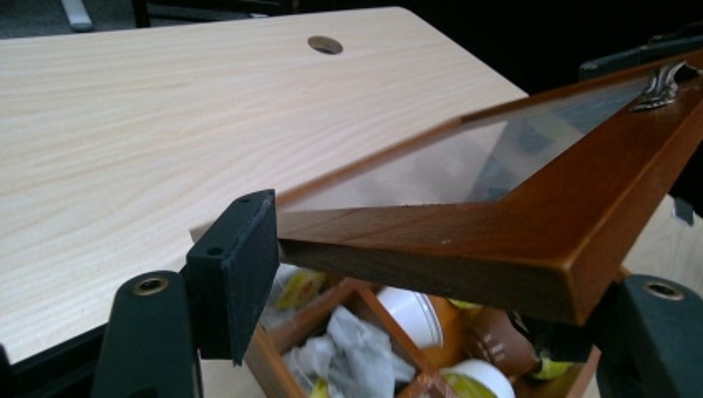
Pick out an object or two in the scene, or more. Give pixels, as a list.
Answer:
- glass-paned wooden lid [513, 216]

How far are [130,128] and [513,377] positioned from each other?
1.154 ft

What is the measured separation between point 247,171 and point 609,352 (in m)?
0.288

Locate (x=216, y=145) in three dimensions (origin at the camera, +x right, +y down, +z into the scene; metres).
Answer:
(-0.122, -0.049, 0.324)

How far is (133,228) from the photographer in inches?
9.96

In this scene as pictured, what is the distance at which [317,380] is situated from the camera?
18.8 cm

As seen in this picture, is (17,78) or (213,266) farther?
(17,78)

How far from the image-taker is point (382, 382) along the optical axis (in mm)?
179

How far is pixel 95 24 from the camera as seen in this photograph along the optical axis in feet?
4.570

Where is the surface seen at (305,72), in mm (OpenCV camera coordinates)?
(-56, -155, 438)

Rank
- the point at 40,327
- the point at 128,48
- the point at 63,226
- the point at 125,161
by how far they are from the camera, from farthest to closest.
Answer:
the point at 128,48
the point at 125,161
the point at 63,226
the point at 40,327

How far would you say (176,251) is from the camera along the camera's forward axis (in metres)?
0.250

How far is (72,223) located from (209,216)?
88 mm

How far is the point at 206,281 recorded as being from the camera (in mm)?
68

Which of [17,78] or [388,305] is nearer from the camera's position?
[388,305]

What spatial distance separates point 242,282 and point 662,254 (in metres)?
0.480

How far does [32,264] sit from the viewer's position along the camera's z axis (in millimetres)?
221

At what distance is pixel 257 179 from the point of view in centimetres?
31.0
